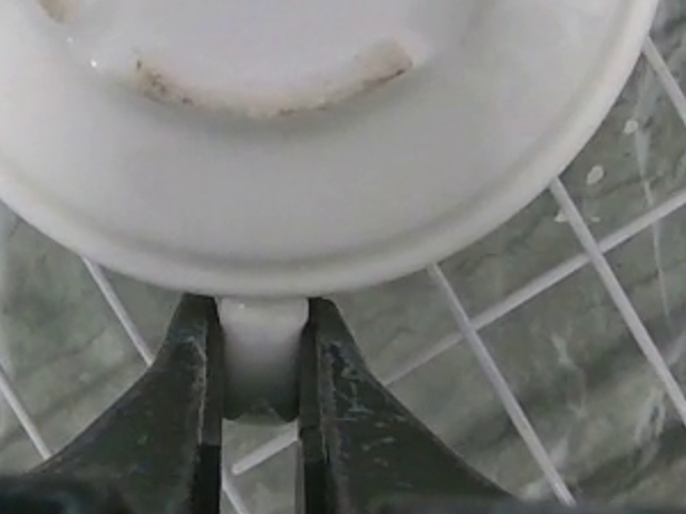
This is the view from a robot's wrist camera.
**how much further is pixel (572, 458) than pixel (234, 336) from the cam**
3.5in

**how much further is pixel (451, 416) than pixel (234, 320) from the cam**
3.5in

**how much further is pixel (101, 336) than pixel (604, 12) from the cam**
3.8in

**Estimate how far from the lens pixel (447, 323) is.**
8.2in

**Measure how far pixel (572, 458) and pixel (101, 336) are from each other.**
4.4in

